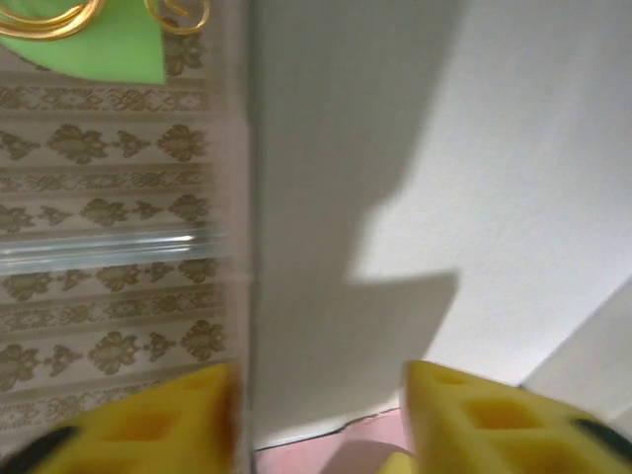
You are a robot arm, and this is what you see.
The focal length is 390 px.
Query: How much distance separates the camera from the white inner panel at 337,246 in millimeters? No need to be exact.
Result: Around 91 mm.
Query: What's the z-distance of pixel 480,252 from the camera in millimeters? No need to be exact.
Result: It's 109 mm away.
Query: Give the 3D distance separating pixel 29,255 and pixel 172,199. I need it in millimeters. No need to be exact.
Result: Somewhere around 255 mm.
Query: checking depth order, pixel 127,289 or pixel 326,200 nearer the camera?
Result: Looks like pixel 326,200.
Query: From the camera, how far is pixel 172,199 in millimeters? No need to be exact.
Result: Roughly 634 mm.
